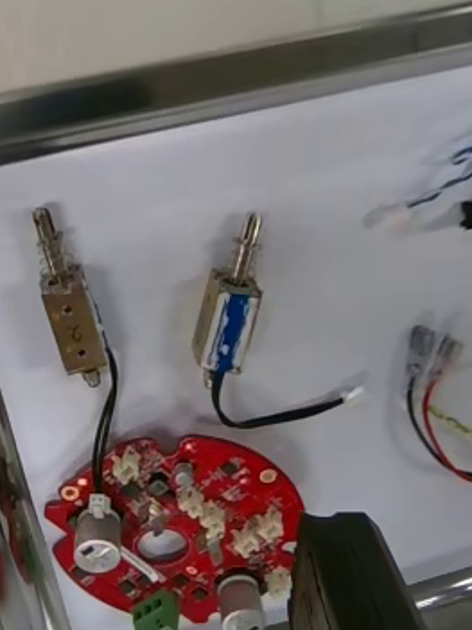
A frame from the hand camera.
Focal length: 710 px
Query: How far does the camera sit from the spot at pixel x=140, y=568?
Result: Around 27.4 centimeters
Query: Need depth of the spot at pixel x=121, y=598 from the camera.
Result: Around 28.1 centimeters
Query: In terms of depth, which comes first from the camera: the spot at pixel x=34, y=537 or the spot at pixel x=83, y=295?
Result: The spot at pixel x=83, y=295
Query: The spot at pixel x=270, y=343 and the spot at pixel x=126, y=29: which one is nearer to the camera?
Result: The spot at pixel x=126, y=29
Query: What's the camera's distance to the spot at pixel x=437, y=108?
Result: Around 23.2 centimeters
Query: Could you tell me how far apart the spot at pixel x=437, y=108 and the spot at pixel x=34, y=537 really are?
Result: Around 20.3 centimeters
